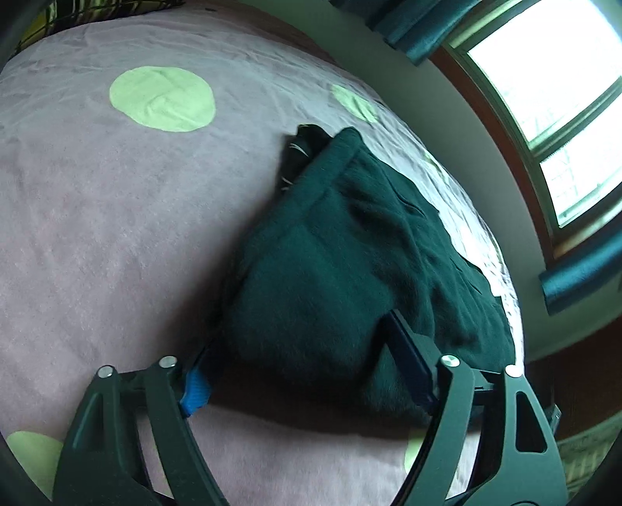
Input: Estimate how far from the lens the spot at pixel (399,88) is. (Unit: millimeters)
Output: Approx. 559 mm
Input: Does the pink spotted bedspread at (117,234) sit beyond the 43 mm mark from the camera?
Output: Yes
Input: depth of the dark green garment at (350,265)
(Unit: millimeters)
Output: Approx. 118 mm
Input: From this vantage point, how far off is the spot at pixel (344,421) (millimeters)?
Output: Approx. 116 mm
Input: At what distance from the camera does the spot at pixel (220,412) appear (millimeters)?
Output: Approx. 85 mm
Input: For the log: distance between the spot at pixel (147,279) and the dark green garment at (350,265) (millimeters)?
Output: Approx. 99 mm
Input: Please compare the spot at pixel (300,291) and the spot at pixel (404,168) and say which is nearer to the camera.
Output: The spot at pixel (300,291)
